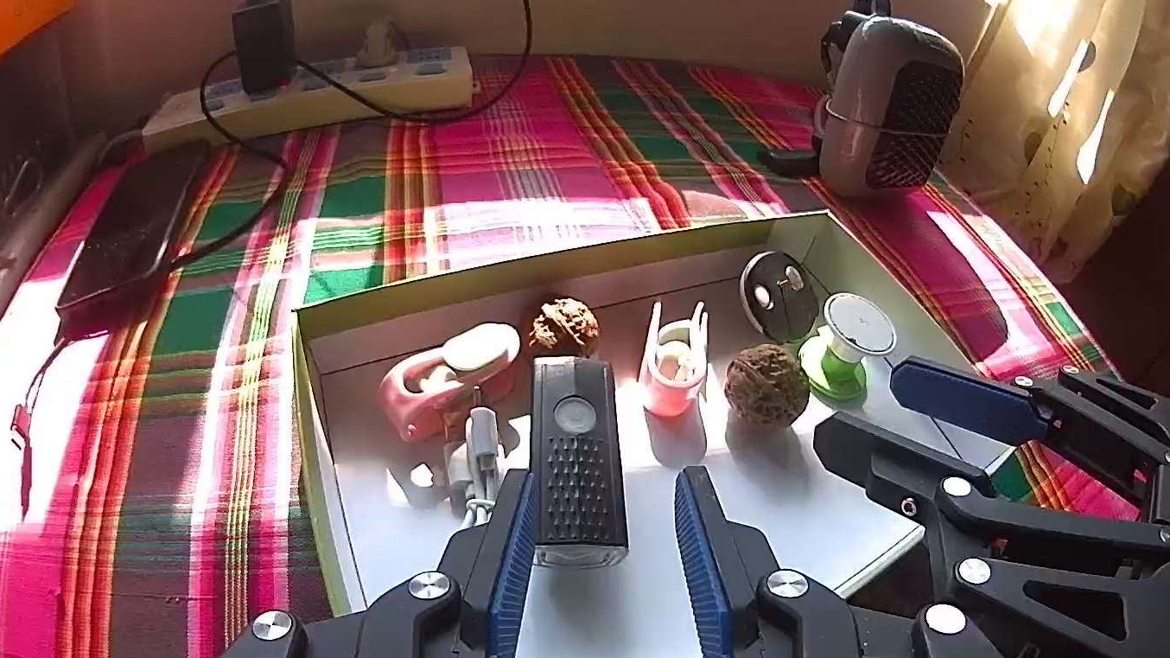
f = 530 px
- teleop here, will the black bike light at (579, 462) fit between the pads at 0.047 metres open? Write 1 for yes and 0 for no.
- 1
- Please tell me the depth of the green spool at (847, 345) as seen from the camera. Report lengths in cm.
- 19.0 centimetres
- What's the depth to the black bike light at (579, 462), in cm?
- 15.0 centimetres
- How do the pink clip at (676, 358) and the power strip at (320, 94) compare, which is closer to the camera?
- the pink clip
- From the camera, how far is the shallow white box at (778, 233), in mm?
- 237 millimetres
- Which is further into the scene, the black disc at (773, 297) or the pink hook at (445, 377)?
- the black disc
